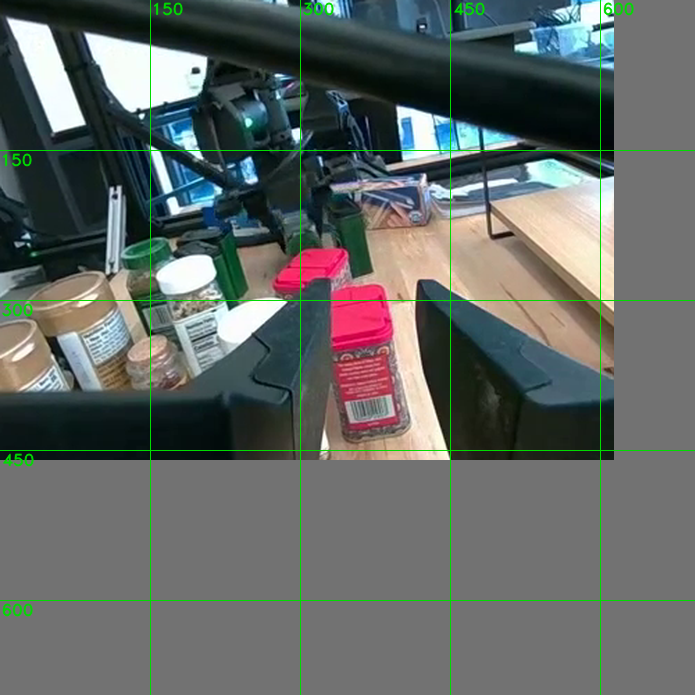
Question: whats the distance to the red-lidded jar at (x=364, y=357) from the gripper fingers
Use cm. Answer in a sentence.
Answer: It's 17.5 centimeters.

